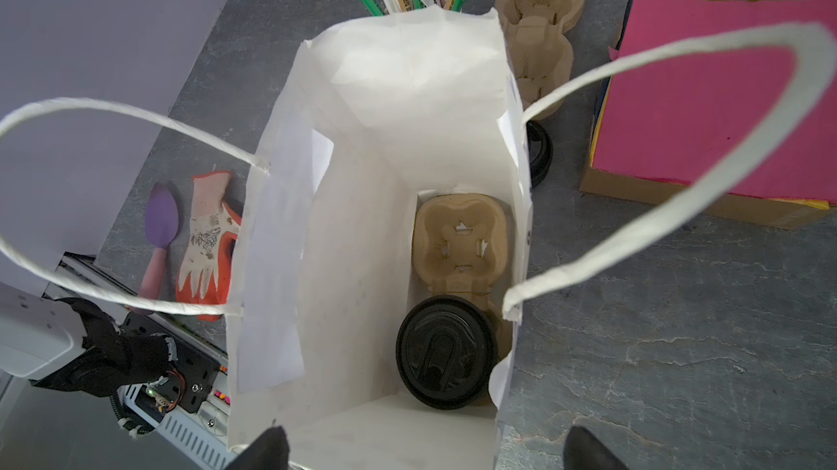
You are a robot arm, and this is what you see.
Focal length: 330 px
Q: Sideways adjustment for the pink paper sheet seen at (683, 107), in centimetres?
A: Right by 26.6 centimetres
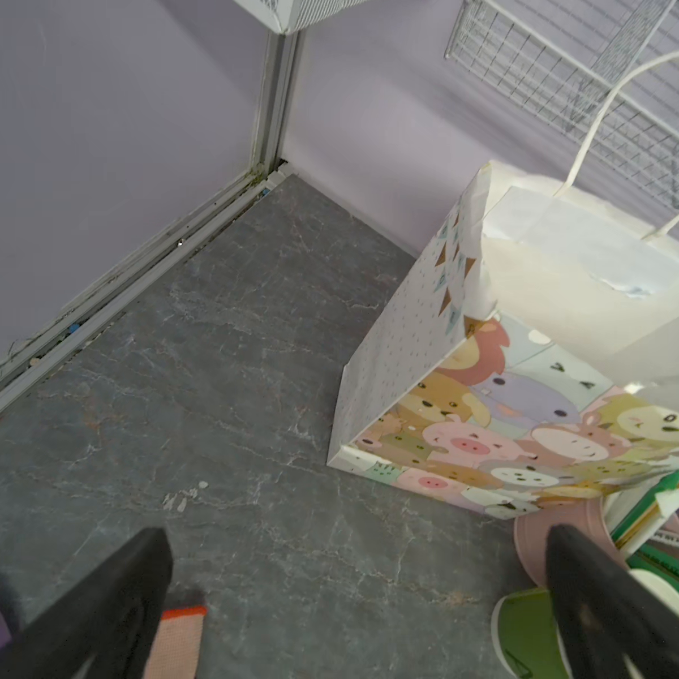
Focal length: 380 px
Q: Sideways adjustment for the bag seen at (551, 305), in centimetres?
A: Right by 17.2 centimetres
